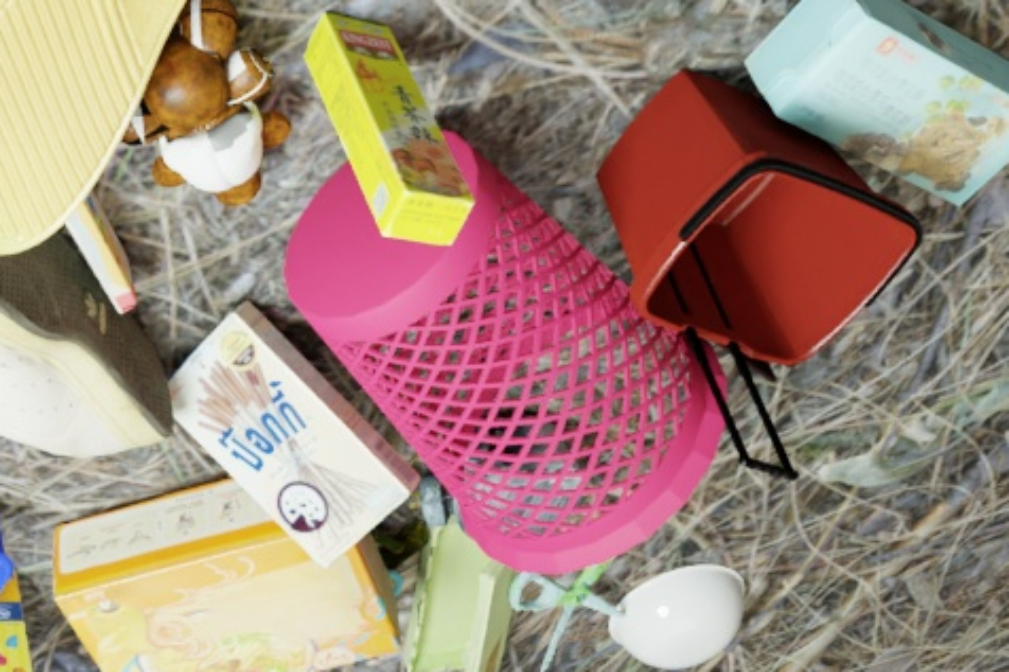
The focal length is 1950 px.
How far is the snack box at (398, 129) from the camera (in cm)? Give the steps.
Edges: (336, 13), (440, 246)
True span ≈ 12.7 cm
Span in pixels = √((440 - 336)² + (246 - 13)²) = 255 px
Distance = focal length × true span / span in pixels = 1950 × 12.7 / 255 = 97.1 cm
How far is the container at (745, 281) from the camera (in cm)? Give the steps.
Edges: (603, 160), (844, 326)
True span ≈ 16.1 cm
Span in pixels = √((844 - 603)² + (326 - 160)²) = 293 px
Distance = focal length × true span / span in pixels = 1950 × 16.1 / 293 = 107.2 cm
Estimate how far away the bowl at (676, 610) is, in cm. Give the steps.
Edges: (608, 619), (742, 619)
True span ≈ 10.4 cm
Span in pixels = 742 - 608 = 134 px
Distance = focal length × true span / span in pixels = 1950 × 10.4 / 134 = 151.3 cm
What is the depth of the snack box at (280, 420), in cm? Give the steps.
Edges: (198, 344), (376, 525)
True span ≈ 15.1 cm
Span in pixels = √((376 - 198)² + (525 - 344)²) = 254 px
Distance = focal length × true span / span in pixels = 1950 × 15.1 / 254 = 115.9 cm
